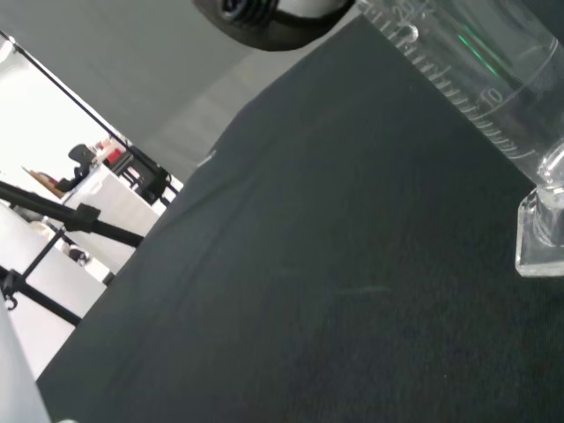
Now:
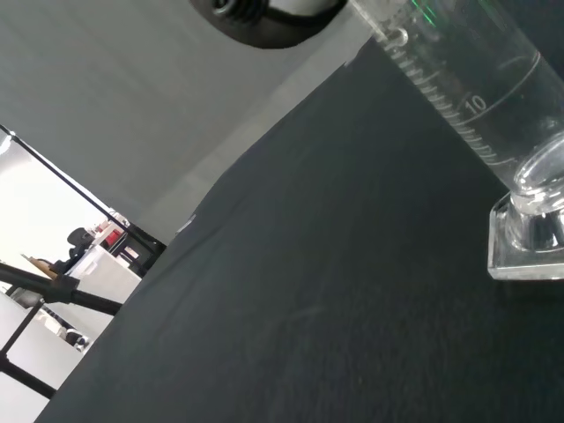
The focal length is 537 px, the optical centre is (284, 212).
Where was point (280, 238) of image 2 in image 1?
[324, 199]
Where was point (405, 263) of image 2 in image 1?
[481, 257]
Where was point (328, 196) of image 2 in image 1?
[377, 161]
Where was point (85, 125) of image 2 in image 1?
[91, 41]
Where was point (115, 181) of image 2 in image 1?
[122, 102]
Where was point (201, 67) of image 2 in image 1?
out of view
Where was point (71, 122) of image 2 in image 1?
[77, 37]
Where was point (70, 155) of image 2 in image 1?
[75, 72]
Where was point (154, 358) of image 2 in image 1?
[191, 305]
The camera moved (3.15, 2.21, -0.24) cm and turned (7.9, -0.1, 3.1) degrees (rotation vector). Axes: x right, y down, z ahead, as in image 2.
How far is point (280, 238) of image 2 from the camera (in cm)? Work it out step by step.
Same point in image 1: (324, 199)
Lens distortion: small
Corrected for the turn = (324, 199) rotated by (-7.9, 0.1, -3.1) degrees = (326, 271)
Parallax in x = 326 - 280 = 46 px
Pixels from centre = 326 - 284 = 42 px
Depth = (focal length · move right - pixels from centre · move ahead) / parallax = (537 · 3.15 - 42 · (-0.24)) / 46 = (1691.55 - (-10.08)) / 46 = 1701.63 / 46 = 37.0 cm
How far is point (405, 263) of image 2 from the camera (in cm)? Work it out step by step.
Same point in image 1: (481, 257)
Lens distortion: small
Corrected for the turn = (481, 257) rotated by (-7.9, 0.1, -3.1) degrees = (490, 322)
Parallax in x = 490 - 405 = 85 px
Pixels from centre = 490 - 284 = 206 px
Depth = (focal length · move right - pixels from centre · move ahead) / parallax = (537 · 3.15 - 206 · (-0.24)) / 85 = (1691.55 - (-49.44)) / 85 = 1740.99 / 85 = 20.5 cm
